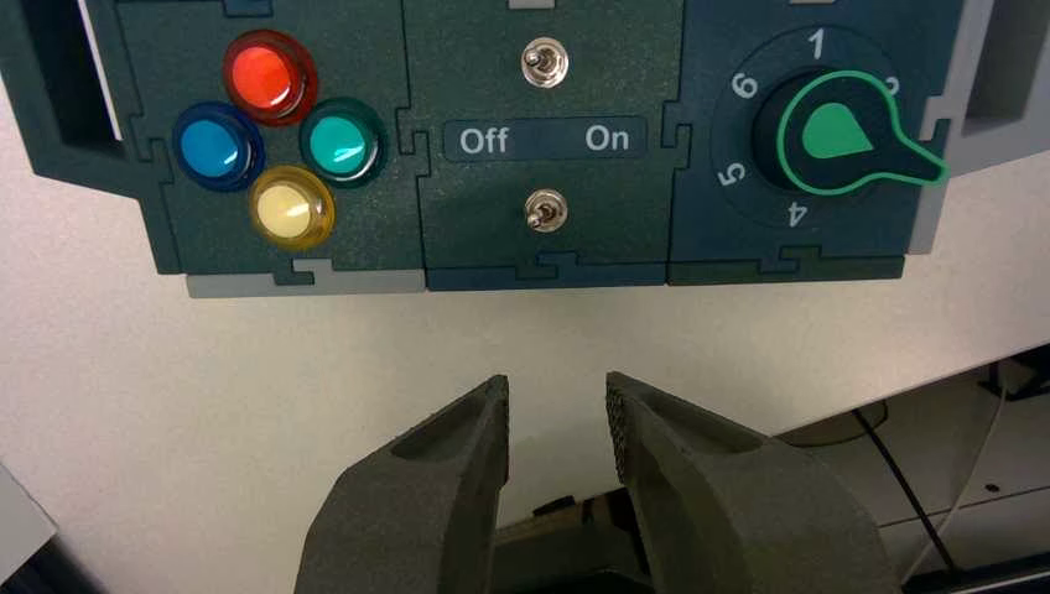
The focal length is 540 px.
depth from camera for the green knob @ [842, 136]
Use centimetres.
Roughly 18.2 cm.
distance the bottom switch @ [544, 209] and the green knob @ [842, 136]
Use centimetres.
Roughly 10.7 cm in a straight line.
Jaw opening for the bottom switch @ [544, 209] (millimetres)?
roughly 16 mm
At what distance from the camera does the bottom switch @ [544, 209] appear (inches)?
Depth: 8.2 in.
